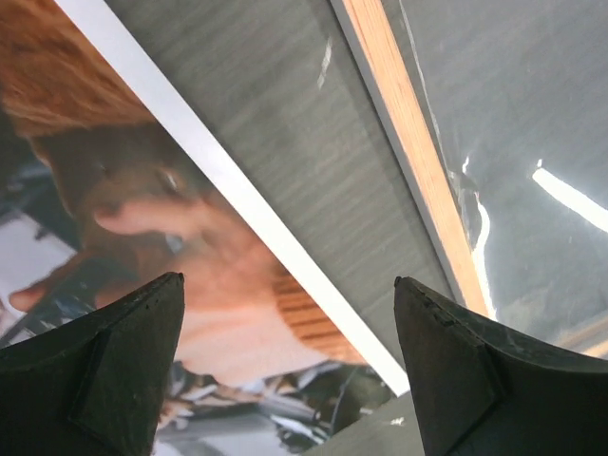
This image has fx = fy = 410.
Operator: Find the distance between the spot at pixel <134, 122> and the camera. Give it in cm.
Robot: About 19.5 centimeters
Operator: Looking at this photo, what's the depth of the spot at pixel <286, 77>? Give it in cm.
Robot: About 20.3 centimeters
Operator: The spot at pixel <234, 89> from the spot at pixel <403, 71>, distance? Give it in cm.
Robot: About 8.7 centimeters
Operator: Which is more close to camera, the spot at pixel <403, 71> or the spot at pixel <160, 321>?
Robot: The spot at pixel <160, 321>
Operator: Does the spot at pixel <234, 89> appear closer to the camera than the spot at pixel <539, 159> in this picture? Return a boolean.
Robot: True
Operator: does the spot at pixel <222, 98> exceed 14 centimeters in distance from the camera
Return a boolean.
Robot: True
